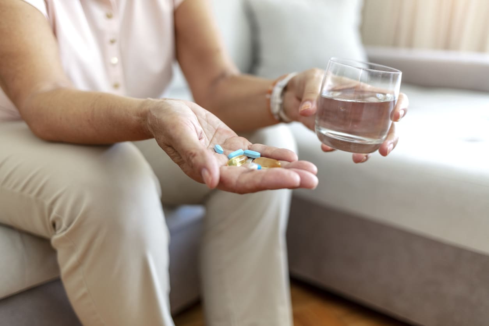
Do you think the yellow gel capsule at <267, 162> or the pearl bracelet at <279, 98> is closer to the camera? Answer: the yellow gel capsule
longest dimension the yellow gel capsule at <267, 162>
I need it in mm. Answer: approximately 23 millimeters
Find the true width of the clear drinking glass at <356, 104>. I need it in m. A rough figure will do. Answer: approximately 0.08 meters
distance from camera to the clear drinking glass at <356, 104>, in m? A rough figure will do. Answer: approximately 0.61 meters
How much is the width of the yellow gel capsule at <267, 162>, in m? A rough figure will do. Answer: approximately 0.01 meters
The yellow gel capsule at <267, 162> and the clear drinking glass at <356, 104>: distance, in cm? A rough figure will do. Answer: approximately 10 centimeters
